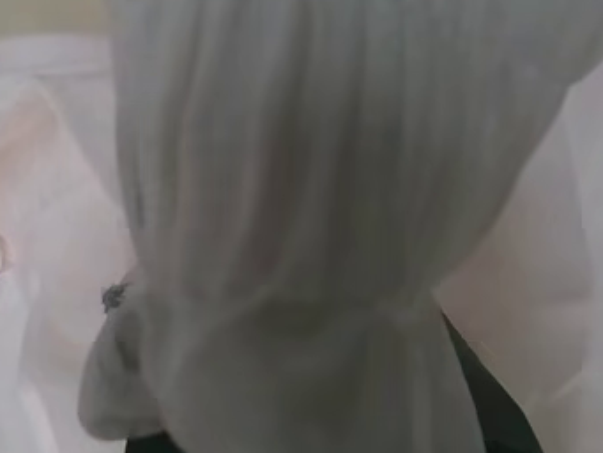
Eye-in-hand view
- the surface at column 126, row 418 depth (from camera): 7 centimetres
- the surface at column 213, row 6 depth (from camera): 7 centimetres
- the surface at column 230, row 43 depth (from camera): 7 centimetres
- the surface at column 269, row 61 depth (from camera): 7 centimetres
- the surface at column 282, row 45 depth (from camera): 7 centimetres
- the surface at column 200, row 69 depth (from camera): 7 centimetres
